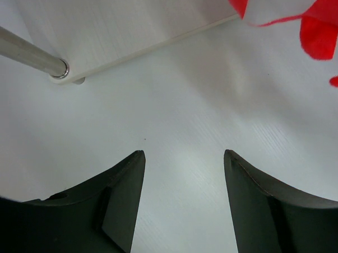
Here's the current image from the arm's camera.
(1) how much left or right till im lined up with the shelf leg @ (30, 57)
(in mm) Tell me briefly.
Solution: Approximately 167 millimeters left.
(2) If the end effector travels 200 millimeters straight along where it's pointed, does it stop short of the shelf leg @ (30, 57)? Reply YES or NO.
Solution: NO
